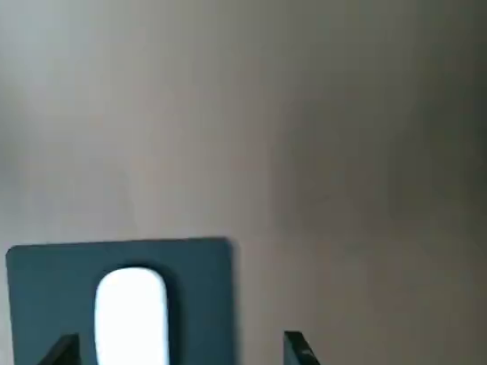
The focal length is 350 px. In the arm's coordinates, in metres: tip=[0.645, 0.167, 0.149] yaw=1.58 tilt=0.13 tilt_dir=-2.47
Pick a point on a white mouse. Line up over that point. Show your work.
White mouse: pixel (130, 306)
Where the gripper would land: (207, 274)
Gap right in the image ≈ -0.065 m
Gap up in the image ≈ -0.026 m
Image right, in the arm's axes = (cos(yaw), sin(yaw)) = (cos(1.58), sin(1.58)) = (-0.009, 1.000)
Image up, in the arm's axes = (-sin(yaw), cos(yaw)) = (-1.000, -0.009)
Move = gap right · image right + gap up · image up = -0.065 · (-0.009, 1.000) + (-0.026) · (-1.000, -0.009) = (0.027, -0.065) m
Target = tip + move = (0.645, 0.167) + (0.027, -0.065) = (0.672, 0.102) m
Length of the move = √(0.027² + (-0.065)²) = 0.070 m
Lined up before moving (within 0.02 m)? 0.070 ≥ 0.02, so no
